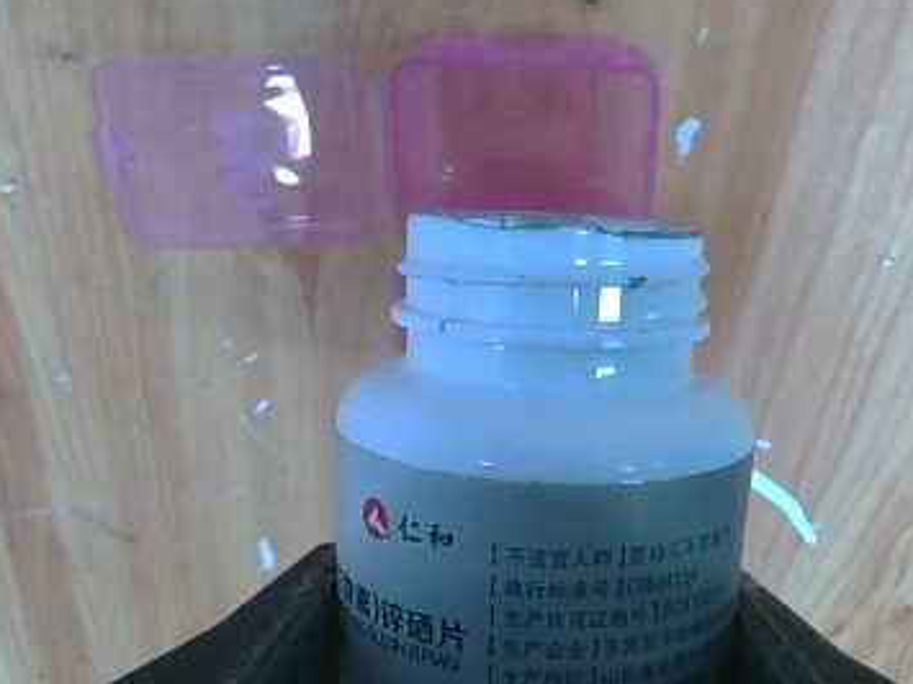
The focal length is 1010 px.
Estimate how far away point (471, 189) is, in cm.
16.4
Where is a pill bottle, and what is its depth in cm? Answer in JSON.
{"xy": [543, 471], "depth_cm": 10.1}
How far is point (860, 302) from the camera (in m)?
0.174
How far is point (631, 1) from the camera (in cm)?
15.1
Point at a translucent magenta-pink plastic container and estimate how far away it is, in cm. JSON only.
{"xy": [235, 150], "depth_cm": 14.4}
